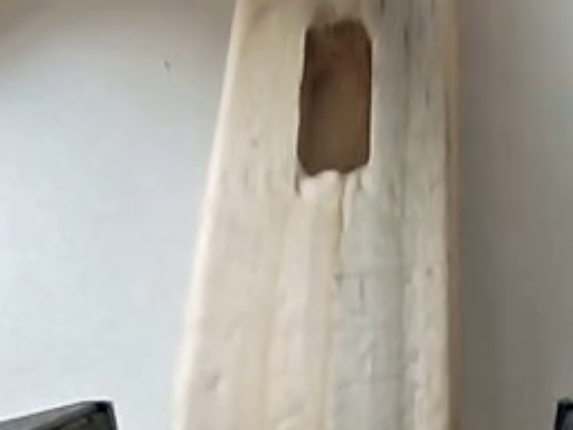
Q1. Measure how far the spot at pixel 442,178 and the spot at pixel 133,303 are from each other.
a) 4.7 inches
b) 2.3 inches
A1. b

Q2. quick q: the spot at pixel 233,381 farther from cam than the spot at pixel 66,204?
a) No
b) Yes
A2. a

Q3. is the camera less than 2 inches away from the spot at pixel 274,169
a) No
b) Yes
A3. a

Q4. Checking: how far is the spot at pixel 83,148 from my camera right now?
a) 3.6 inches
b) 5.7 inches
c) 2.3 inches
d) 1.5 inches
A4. b

